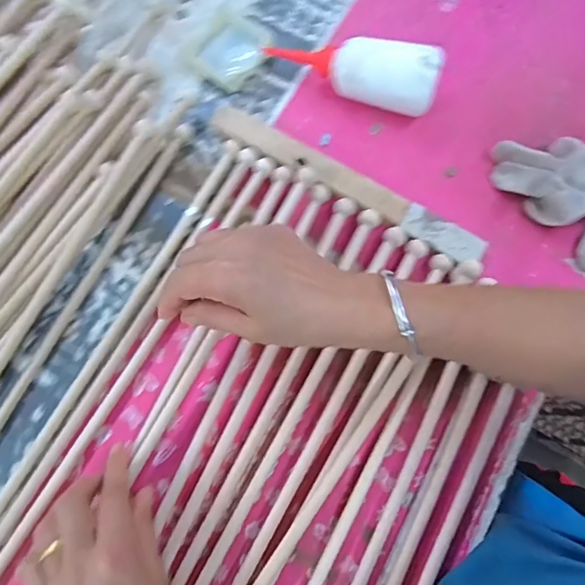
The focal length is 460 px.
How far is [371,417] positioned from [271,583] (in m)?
0.155

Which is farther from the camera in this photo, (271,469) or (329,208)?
(329,208)

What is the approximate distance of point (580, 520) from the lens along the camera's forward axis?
39.8cm

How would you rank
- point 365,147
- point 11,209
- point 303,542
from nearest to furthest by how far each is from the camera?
point 303,542
point 11,209
point 365,147

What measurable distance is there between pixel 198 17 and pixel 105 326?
1.160 ft

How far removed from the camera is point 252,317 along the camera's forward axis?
0.954ft

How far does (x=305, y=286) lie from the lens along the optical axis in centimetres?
29.1

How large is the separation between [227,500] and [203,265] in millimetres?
215

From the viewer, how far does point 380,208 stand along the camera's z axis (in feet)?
1.449

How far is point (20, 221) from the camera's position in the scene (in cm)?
42.3

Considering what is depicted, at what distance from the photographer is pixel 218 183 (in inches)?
17.60

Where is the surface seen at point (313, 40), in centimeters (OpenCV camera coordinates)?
(2.3, -27.6, 50.0)

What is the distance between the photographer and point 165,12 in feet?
1.660

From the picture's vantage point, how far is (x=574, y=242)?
1.448 feet

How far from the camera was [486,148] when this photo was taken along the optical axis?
474mm

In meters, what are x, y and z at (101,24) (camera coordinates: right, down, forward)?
(-0.203, -0.286, 0.487)

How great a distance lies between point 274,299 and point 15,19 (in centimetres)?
40.4

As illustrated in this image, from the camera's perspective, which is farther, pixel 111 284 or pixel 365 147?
pixel 365 147

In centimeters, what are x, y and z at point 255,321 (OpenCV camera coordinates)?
(-2.4, 1.9, 29.3)

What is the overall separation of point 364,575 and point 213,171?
0.383m

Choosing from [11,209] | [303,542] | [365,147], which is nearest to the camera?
[303,542]

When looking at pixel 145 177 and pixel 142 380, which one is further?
pixel 145 177

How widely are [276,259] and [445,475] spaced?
0.244 metres
